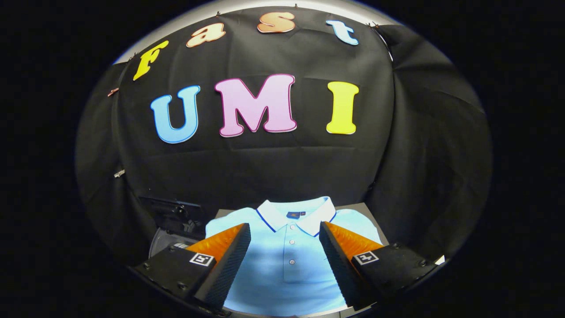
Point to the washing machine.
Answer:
[169, 223]

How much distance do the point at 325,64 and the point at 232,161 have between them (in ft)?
2.326

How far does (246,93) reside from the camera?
544mm

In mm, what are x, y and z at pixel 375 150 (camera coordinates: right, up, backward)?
(526, 97, -724)

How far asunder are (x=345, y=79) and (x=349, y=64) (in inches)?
4.91

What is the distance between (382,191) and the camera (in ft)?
2.396

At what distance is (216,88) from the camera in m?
0.509

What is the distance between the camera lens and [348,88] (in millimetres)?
566

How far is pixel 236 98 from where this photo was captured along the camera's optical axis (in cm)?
54.8

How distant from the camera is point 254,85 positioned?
0.535m

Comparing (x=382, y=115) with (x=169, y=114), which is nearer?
(x=169, y=114)

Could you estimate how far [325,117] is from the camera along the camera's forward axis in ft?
2.064

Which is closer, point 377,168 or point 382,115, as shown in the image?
point 382,115

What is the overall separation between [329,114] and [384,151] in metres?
0.431

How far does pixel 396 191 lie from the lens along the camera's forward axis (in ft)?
2.050

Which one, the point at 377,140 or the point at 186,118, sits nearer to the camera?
the point at 186,118

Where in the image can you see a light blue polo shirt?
[287, 269]

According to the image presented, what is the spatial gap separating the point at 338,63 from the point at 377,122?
415 mm

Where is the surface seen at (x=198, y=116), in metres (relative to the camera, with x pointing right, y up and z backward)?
(-0.406, 0.259, -0.550)
